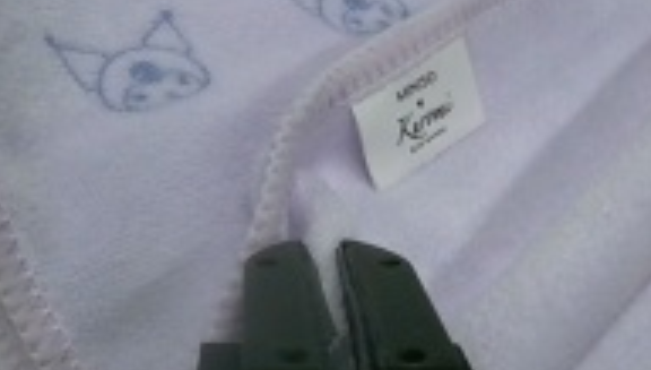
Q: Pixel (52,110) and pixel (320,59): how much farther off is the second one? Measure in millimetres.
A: 39
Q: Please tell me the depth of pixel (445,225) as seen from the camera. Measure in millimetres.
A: 135
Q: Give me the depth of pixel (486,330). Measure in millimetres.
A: 117
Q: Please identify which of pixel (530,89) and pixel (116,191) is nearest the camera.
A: pixel (116,191)
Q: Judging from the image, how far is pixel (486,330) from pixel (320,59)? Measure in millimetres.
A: 64
